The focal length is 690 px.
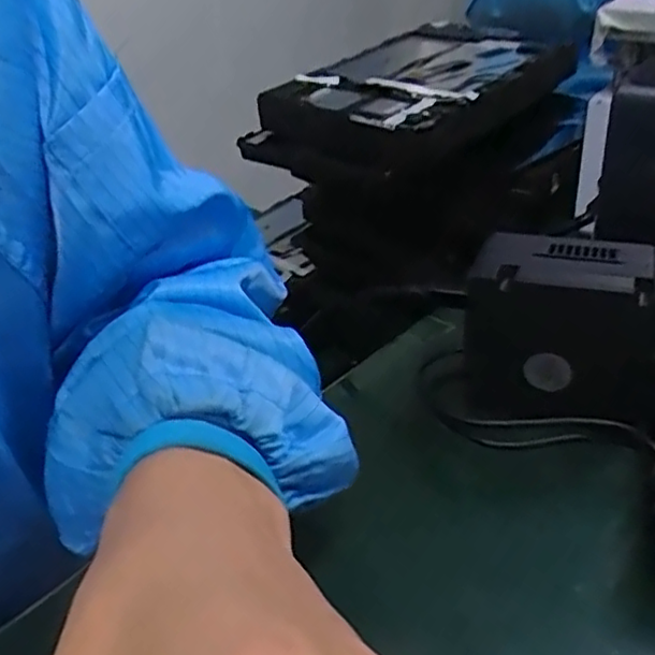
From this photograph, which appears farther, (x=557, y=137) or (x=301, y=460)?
(x=557, y=137)

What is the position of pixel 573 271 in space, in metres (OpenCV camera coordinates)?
(0.103, -0.024, 0.290)

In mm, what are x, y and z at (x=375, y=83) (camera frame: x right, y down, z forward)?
(36, -183, 520)

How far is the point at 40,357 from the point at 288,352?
0.114m

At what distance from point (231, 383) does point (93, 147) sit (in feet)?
0.360

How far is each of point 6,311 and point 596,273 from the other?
235mm

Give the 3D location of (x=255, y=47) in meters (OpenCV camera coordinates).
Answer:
(-0.149, -0.575, 1.427)

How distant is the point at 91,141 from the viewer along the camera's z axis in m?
0.262

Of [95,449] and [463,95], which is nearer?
[95,449]

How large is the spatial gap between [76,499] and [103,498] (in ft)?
0.054

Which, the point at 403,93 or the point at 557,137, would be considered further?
the point at 557,137

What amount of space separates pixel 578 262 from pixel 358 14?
1.074 meters

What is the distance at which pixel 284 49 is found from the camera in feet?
4.543

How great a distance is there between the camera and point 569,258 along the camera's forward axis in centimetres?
29.8

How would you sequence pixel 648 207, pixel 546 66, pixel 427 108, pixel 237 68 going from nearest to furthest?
pixel 648 207
pixel 427 108
pixel 546 66
pixel 237 68

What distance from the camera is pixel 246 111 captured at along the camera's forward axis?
1503 millimetres

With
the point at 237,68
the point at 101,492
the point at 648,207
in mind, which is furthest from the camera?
the point at 237,68

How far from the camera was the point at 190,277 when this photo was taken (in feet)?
0.993

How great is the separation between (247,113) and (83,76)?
1306 mm

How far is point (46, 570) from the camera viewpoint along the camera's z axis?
313mm

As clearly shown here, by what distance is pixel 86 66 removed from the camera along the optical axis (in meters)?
0.262

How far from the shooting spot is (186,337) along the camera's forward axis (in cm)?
22.8

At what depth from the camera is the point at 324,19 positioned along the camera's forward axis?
1.287 metres
